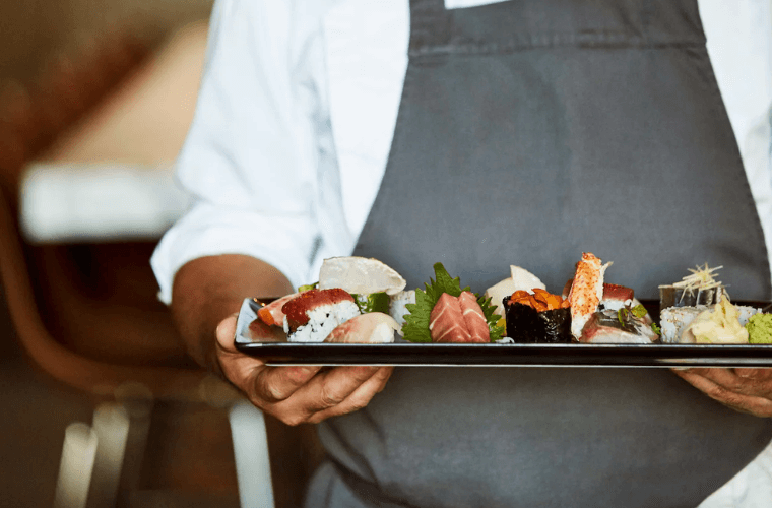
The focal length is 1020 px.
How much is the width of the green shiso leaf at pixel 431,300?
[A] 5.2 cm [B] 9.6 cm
A
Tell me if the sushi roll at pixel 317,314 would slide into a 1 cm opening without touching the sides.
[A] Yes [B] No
B
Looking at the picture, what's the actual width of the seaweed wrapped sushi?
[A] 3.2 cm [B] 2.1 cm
A
